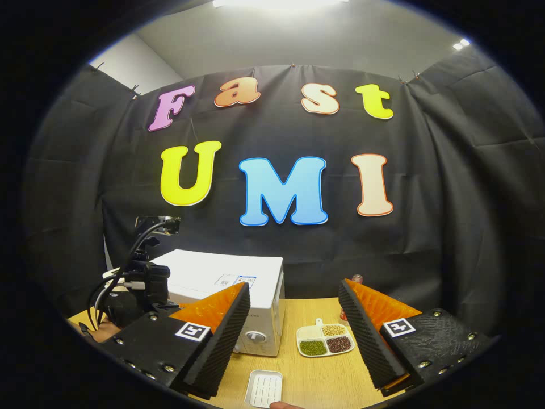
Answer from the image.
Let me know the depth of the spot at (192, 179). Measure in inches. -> 29.2 inches
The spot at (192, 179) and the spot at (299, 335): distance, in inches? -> 30.8 inches
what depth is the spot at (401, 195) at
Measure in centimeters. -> 66.0 centimeters
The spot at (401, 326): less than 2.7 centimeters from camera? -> nope
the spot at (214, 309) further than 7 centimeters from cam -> yep
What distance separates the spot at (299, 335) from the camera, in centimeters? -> 40.6 centimeters
